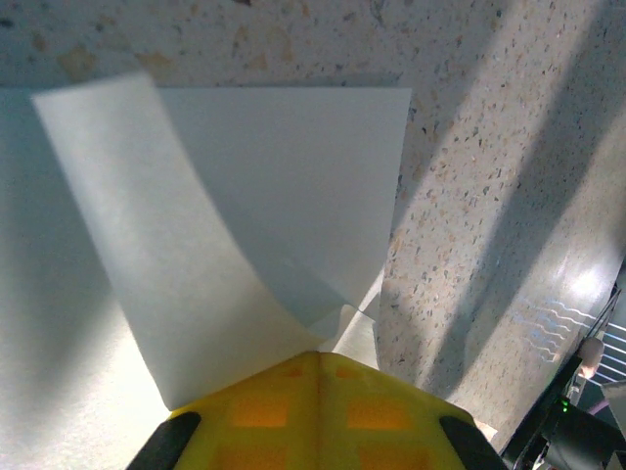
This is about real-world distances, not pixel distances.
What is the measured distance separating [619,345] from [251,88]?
0.77 metres

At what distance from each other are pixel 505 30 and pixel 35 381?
0.14 m

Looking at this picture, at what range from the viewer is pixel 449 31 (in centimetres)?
9.2

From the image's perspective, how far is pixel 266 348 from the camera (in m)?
0.08

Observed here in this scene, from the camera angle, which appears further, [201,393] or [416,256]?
[416,256]

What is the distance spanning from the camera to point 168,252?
0.191 ft

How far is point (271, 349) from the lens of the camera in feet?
0.26

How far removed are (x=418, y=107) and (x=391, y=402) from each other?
66 millimetres

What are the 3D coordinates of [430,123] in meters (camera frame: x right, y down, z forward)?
(0.030, -0.028, 0.097)

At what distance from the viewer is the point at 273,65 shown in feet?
0.20

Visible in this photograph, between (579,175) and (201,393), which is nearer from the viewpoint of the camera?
(201,393)

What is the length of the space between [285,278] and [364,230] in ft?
0.08

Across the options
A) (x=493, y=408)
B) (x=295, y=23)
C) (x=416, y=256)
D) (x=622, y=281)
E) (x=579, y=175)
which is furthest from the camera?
(x=622, y=281)

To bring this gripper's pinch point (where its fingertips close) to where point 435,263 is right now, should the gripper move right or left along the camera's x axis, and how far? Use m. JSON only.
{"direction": "right", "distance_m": 0.038}

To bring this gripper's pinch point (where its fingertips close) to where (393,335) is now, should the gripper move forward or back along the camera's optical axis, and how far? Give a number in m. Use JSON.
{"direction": "forward", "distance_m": 0.025}

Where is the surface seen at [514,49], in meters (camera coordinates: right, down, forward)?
(0.062, -0.057, 0.116)

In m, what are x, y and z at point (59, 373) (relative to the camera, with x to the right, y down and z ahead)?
(-0.036, 0.020, 0.053)

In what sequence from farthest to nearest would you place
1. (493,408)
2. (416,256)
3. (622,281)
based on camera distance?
(622,281) > (493,408) > (416,256)

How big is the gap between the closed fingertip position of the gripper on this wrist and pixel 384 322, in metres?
0.03

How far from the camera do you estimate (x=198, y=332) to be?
0.216ft

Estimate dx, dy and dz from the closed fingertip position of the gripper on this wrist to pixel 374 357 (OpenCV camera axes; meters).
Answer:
(0.017, 0.002, 0.020)

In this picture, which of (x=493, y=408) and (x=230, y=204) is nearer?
(x=230, y=204)

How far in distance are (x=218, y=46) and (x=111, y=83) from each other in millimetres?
16

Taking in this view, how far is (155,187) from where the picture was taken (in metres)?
0.05

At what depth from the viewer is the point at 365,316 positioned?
0.10 metres

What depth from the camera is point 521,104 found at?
132 millimetres

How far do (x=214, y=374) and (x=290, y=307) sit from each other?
0.02 metres
